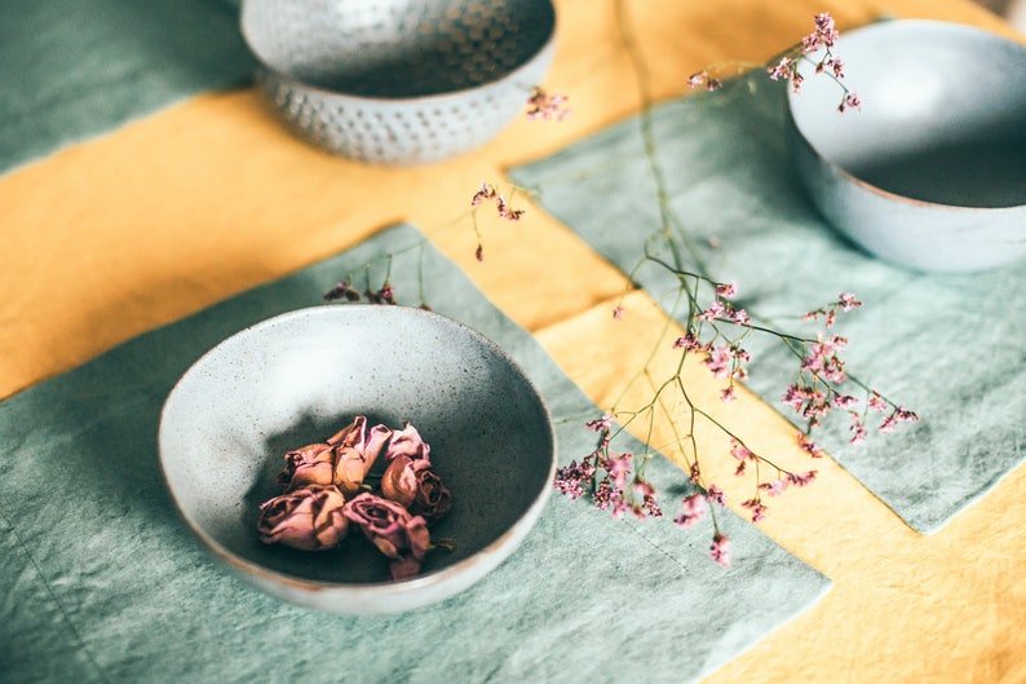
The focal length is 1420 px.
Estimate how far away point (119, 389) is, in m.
0.617
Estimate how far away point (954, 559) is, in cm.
57.3
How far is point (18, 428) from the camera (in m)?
0.599
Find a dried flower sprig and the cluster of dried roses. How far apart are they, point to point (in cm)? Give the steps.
Dried flower sprig: at (725, 354), depth ≈ 56.3 cm
Cluster of dried roses: at (353, 499), depth ≈ 54.1 cm
Gap across the image ≈ 15.5 cm
Depth gap = 56.3 - 54.1 = 2.2 cm
Total distance = √(gap across the image² + depth gap²) = √(15.5² + 2.2²) = 15.7 cm
